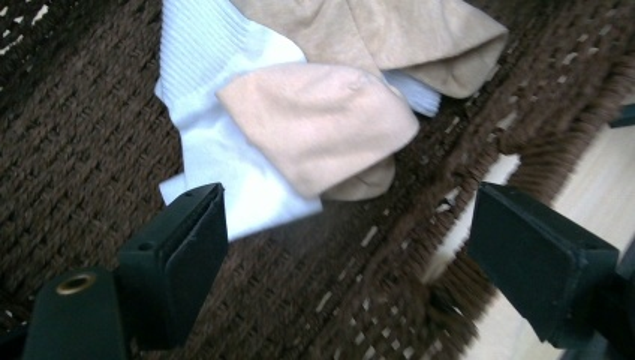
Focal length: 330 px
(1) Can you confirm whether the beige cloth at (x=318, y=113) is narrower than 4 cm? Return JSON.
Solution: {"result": false}
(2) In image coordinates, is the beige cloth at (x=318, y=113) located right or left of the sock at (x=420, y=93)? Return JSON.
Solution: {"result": "left"}
